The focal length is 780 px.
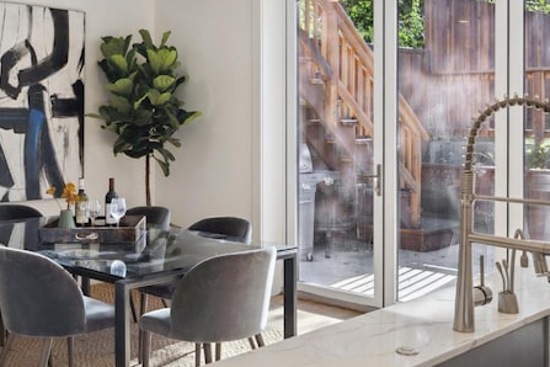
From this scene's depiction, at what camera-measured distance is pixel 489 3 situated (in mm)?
4921

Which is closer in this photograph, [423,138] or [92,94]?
[423,138]

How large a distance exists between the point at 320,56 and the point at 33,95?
228cm

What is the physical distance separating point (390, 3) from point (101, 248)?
8.94ft

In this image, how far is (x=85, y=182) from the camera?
6538mm

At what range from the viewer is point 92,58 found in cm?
649

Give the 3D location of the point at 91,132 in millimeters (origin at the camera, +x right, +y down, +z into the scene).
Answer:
(-1556, -433, 6563)

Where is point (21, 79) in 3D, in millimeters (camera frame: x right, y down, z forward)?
(-1985, -814, 6042)

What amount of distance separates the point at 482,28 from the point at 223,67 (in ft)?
7.18

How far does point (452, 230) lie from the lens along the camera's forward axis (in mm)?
5269

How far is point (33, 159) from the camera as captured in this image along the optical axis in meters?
6.15

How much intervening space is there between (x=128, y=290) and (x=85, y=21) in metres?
3.75

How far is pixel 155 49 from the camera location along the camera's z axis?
6266 mm

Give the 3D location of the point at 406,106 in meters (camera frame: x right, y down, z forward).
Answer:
(0.91, -0.53, 5.40)

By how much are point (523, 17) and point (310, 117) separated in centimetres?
181

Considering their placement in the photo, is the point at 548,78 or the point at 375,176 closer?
the point at 548,78

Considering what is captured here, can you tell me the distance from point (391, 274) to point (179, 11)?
291 centimetres

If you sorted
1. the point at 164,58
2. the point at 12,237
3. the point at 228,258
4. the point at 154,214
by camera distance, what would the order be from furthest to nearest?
the point at 164,58 → the point at 154,214 → the point at 12,237 → the point at 228,258

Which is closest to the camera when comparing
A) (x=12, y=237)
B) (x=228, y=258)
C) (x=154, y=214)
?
(x=228, y=258)

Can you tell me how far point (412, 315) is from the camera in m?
1.99

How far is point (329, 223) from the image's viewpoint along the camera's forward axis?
5922 mm

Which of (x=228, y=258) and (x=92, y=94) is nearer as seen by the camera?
(x=228, y=258)

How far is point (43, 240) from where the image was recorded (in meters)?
4.17
